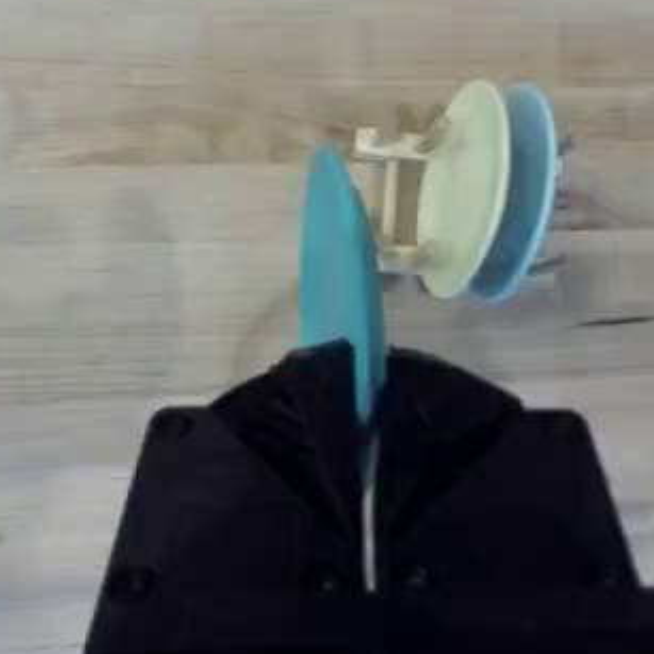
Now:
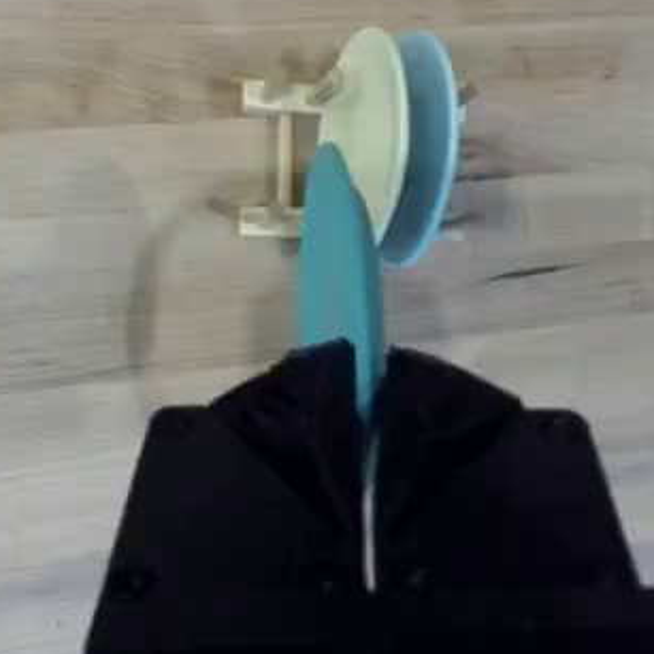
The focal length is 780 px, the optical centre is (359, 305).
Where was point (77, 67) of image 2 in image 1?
[212, 111]
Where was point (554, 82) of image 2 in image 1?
[650, 141]
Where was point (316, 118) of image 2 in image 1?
[421, 164]
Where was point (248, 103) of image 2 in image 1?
[359, 148]
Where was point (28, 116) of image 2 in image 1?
[166, 152]
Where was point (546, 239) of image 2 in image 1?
[637, 290]
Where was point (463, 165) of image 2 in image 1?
[557, 214]
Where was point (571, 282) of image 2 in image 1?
out of view
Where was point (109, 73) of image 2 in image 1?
[239, 118]
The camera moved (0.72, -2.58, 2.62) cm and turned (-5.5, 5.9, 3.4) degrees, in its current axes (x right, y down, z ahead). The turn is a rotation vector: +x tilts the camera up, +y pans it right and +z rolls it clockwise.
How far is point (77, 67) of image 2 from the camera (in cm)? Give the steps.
Match in image 1: (212, 111)
Lens distortion: small
Without the rotation = (212, 111) rotated by (5.5, -5.9, -3.4) degrees = (107, 35)
Disparity in y = 35 - 67 = -32 px
Pixels from centre = 35 - 305 = -270 px
Depth = (focal length * move down - pixels from centre * move ahead) / disparity = (780 * (-2.58) - (-270) * 2.62) / (-32) = (-2012.4 - (-707.4)) / (-32) = -1305 / (-32) = 40.8 cm
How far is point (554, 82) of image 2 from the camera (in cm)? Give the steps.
Match in image 1: (650, 141)
Lens distortion: small
Without the rotation = (650, 141) rotated by (5.5, -5.9, -3.4) degrees = (556, 53)
Disparity in y = 53 - 82 = -29 px
Pixels from centre = 53 - 305 = -252 px
Depth = (focal length * move down - pixels from centre * move ahead) / disparity = (780 * (-2.58) - (-252) * 2.62) / (-29) = (-2012.4 - (-660.24)) / (-29) = -1352.16 / (-29) = 46.6 cm
